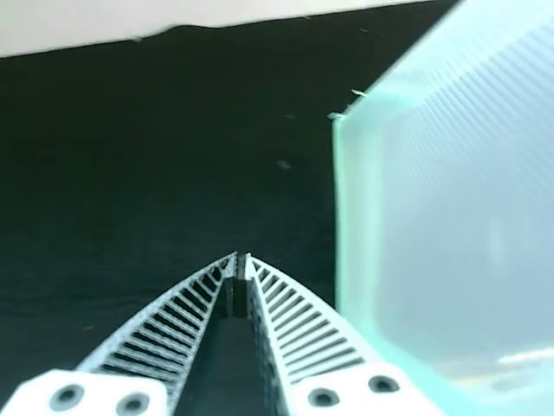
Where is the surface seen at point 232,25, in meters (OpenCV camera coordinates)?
(-0.029, -0.142, 0.317)

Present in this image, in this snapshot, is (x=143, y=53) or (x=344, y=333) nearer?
(x=344, y=333)

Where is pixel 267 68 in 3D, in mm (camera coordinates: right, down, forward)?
(0, -105, 308)

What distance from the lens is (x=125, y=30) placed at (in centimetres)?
31.1

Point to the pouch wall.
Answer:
[450,251]

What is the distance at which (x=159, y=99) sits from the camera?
0.296 meters

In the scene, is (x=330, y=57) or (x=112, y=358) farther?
(x=330, y=57)

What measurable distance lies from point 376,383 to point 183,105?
25.4cm

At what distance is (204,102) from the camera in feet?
0.959

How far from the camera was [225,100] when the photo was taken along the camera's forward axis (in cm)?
29.2

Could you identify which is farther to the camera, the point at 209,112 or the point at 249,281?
the point at 209,112

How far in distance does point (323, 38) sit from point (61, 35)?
209mm

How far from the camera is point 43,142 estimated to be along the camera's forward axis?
0.280m

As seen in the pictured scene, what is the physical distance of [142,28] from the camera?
1.032 ft

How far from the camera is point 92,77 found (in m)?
0.310

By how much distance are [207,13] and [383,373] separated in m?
0.310

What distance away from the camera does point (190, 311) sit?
0.106 metres
